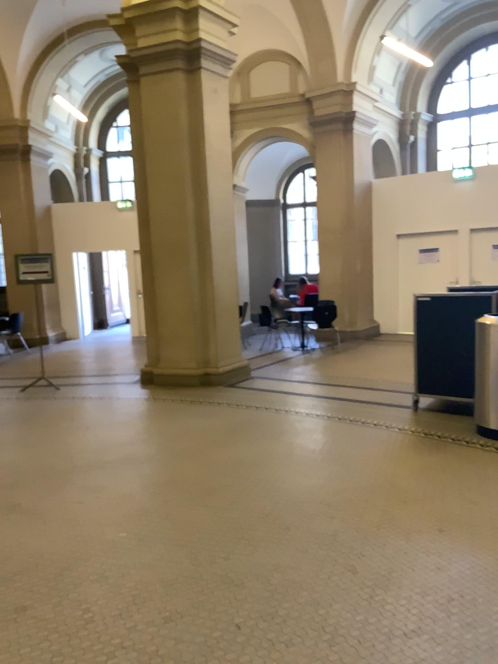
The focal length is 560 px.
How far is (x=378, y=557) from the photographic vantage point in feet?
9.52

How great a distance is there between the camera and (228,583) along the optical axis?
2.72 metres

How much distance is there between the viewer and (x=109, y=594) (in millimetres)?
2684

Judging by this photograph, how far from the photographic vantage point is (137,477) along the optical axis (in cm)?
411

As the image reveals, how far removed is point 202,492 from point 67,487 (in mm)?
991

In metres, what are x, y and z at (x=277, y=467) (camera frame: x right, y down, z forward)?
(0.22, 1.08, 4.22)

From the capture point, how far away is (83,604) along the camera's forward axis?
103 inches

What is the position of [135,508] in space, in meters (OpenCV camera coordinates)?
(-0.73, 1.19, 3.60)

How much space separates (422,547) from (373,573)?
38cm

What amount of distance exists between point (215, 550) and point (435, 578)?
114 centimetres

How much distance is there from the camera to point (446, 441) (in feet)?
15.1

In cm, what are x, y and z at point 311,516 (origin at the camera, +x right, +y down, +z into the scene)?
(38, 116, 338)

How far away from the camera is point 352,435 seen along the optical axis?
15.9 ft

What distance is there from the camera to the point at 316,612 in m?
2.48

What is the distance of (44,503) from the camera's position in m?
3.74
